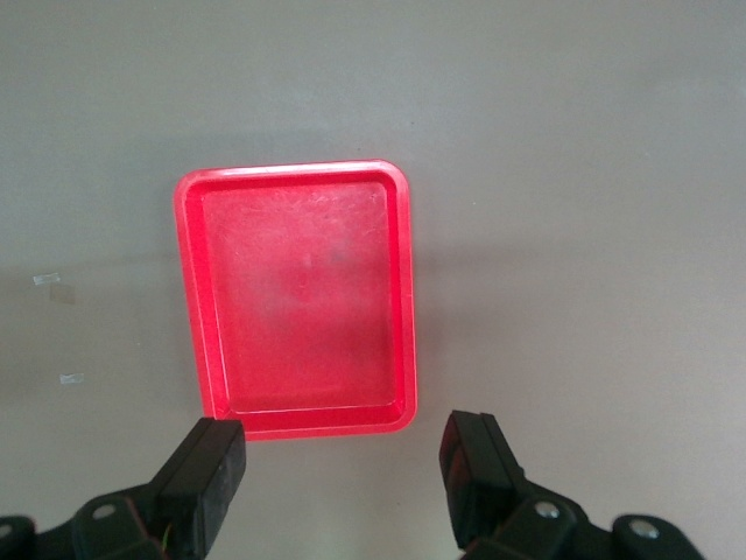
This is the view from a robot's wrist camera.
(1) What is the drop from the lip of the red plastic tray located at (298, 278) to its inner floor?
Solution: 2.8 cm
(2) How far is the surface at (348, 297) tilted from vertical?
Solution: 90°
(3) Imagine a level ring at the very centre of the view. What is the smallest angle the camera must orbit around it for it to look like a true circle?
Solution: 12°
